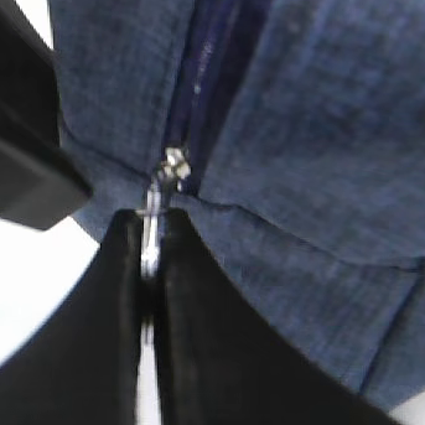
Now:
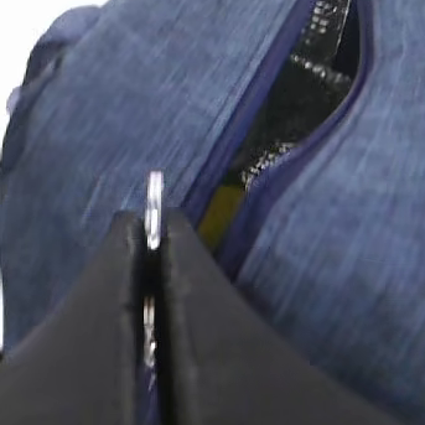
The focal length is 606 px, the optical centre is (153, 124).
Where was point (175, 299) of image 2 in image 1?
on the gripper
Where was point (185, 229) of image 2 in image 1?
on the gripper
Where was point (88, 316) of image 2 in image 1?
on the gripper
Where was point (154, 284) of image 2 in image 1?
on the gripper
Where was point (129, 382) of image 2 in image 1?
on the gripper
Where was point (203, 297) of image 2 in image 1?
on the gripper
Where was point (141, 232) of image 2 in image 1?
on the gripper
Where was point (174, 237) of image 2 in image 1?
on the gripper
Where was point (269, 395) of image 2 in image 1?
on the gripper
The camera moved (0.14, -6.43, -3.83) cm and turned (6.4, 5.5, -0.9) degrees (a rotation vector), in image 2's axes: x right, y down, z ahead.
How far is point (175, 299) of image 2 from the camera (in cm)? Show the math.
In image 1: it moves with the camera, so can't triangulate
Depth ≈ 8.6 cm
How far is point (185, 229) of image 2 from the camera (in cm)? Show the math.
In image 1: it moves with the camera, so can't triangulate
Depth ≈ 10.6 cm
